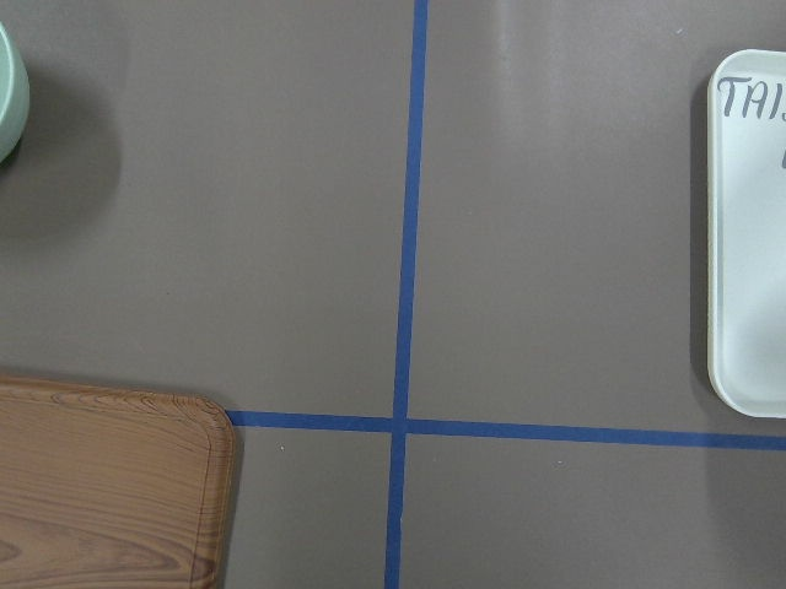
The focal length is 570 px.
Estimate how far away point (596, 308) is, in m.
0.409
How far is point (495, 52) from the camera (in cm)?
42.4
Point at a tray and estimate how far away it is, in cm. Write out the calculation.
Pixel: (746, 104)
Edge pixels: (746, 50), (746, 414)
Size in the image = 414 - 50 = 364 px
Real size ~ 27.0 cm
Distance from the camera = focal length * real size / size in the image = 570 * 27.0 / 364 = 42.3 cm
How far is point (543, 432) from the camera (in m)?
0.398
